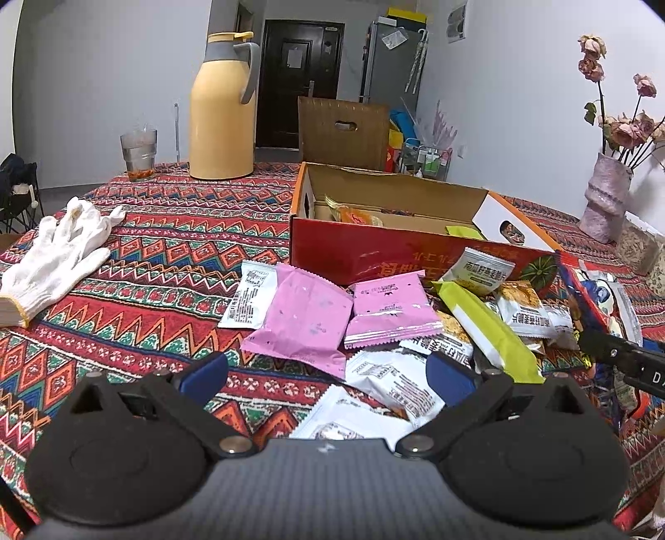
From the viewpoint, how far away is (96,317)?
0.735ft

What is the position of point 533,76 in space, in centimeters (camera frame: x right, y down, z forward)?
(94.1, -92.3, 96.4)

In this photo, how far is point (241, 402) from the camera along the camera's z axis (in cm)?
18.6

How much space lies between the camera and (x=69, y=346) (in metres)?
0.189

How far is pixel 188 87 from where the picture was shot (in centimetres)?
212.5

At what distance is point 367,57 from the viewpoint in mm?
2459

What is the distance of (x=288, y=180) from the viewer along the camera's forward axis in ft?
1.954

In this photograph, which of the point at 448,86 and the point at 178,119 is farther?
the point at 178,119

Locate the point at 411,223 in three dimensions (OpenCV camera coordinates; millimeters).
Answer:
(132, -85, 474)

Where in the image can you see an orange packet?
[353, 216]

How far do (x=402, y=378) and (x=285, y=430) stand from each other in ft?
0.274

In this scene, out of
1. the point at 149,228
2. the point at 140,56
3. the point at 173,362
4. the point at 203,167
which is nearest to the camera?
the point at 173,362

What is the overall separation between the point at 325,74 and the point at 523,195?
12.887ft

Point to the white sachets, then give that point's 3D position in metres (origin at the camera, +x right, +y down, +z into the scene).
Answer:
[391,382], at (0.042, 0.070, 0.194)

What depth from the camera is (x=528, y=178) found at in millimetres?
1124

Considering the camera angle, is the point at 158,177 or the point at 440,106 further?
the point at 440,106

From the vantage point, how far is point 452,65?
1.801 m

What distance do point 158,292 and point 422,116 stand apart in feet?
9.553

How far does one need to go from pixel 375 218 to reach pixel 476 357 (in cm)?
27.5
